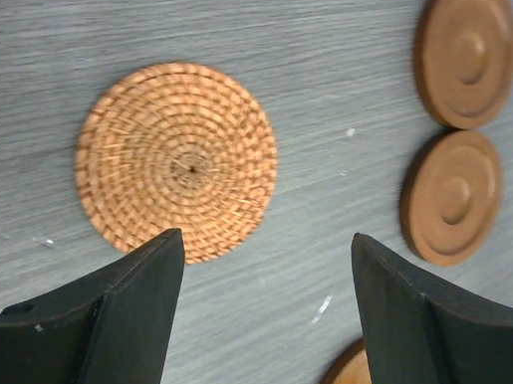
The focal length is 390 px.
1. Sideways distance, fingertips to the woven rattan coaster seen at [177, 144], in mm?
Left 46mm
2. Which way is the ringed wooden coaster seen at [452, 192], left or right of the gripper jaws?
Right
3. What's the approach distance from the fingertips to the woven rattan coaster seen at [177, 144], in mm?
64mm
